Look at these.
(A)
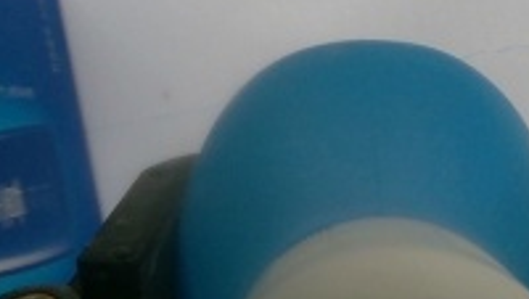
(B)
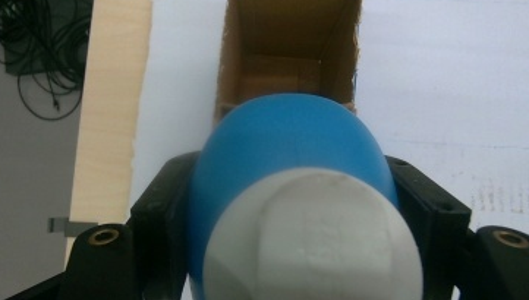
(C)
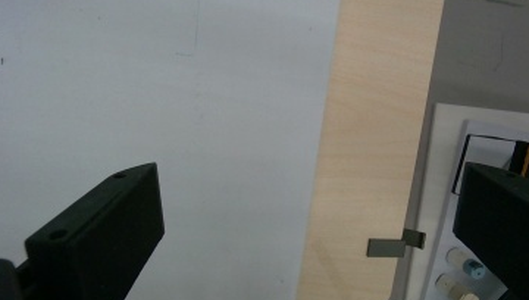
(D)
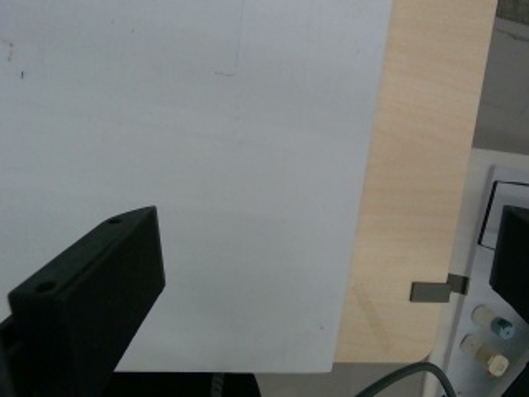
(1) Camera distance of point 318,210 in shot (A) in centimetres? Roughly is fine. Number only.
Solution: 7
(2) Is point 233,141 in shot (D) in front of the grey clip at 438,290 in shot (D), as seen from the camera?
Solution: yes
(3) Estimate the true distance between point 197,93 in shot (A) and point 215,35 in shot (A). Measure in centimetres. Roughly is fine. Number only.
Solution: 3
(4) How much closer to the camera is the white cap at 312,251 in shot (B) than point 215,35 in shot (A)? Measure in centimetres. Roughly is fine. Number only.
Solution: 28
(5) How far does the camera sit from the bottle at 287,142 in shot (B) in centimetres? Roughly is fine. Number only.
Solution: 8
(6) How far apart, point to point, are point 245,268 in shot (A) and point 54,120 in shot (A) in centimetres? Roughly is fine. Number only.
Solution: 25
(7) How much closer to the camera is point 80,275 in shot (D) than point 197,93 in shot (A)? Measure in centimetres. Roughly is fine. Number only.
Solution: 27
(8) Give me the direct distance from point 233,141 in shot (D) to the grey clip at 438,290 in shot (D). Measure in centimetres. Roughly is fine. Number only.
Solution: 29
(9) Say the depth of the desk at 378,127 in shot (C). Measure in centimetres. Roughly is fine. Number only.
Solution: 38
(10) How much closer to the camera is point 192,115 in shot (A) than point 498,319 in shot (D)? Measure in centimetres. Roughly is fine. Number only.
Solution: 84
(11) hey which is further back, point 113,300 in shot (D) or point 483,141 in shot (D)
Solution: point 483,141 in shot (D)
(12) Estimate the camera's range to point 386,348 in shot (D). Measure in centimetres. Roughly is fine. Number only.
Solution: 42
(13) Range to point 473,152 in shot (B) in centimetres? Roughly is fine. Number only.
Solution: 38
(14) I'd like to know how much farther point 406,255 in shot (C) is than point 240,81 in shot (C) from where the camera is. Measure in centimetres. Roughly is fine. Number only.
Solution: 89
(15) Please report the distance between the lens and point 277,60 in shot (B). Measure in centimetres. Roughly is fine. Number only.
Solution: 38
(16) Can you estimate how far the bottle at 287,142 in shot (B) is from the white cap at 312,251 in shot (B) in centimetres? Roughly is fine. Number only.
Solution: 3
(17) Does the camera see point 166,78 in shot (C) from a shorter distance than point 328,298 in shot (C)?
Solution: yes
